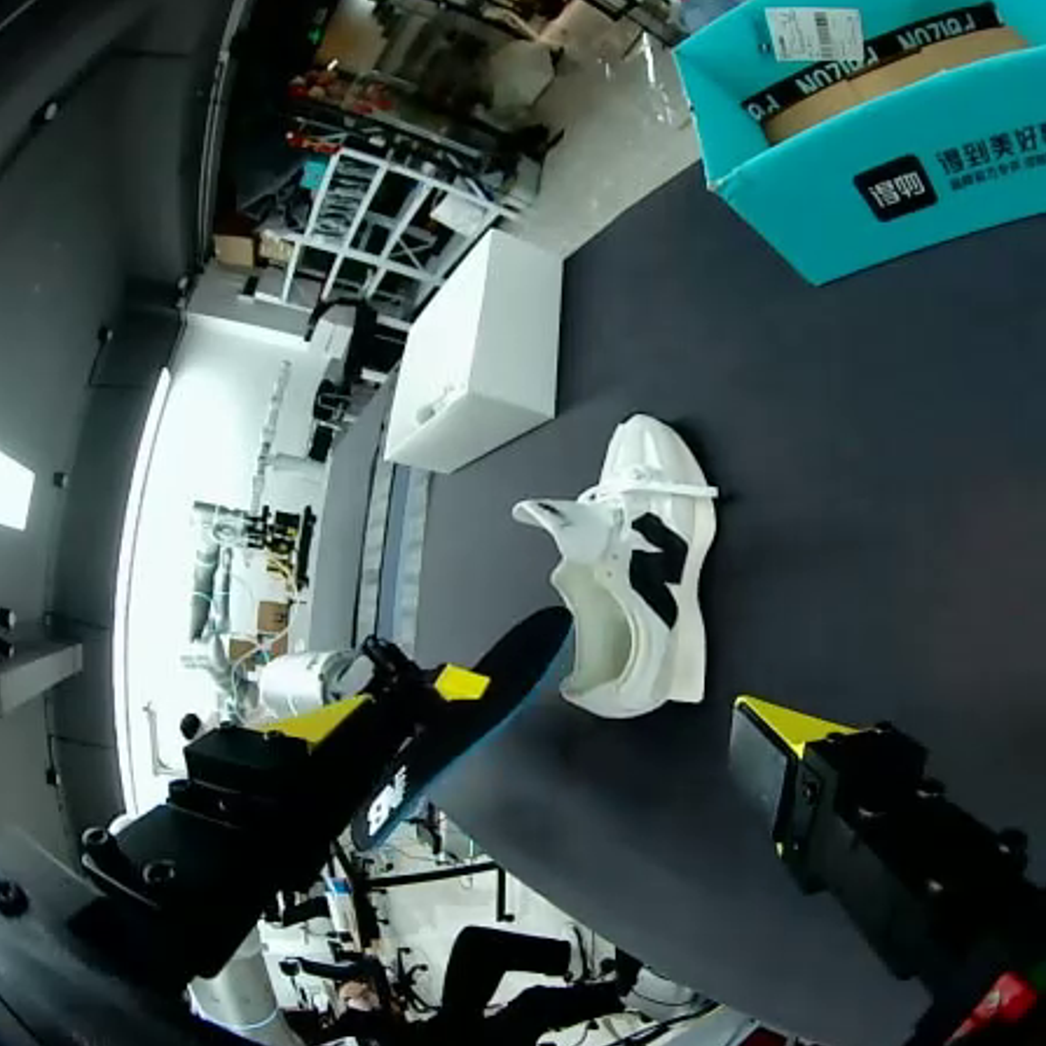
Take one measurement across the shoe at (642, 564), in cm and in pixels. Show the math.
Real size ≈ 14.5 cm
Edges: (555, 589), (711, 546)
Apparent size = √((711 - 555)² + (589 - 546)²) = 162 px
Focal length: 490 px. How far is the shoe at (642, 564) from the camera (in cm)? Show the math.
Depth = focal length × real size / apparent size = 490 × 14.5 / 162 = 43.9 cm
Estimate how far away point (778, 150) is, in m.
0.231
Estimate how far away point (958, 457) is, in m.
0.258
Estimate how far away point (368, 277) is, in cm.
390.9
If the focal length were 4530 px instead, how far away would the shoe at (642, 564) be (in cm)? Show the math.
Depth = focal length × real size / apparent size = 4530 × 14.5 / 162 = 405.5 cm
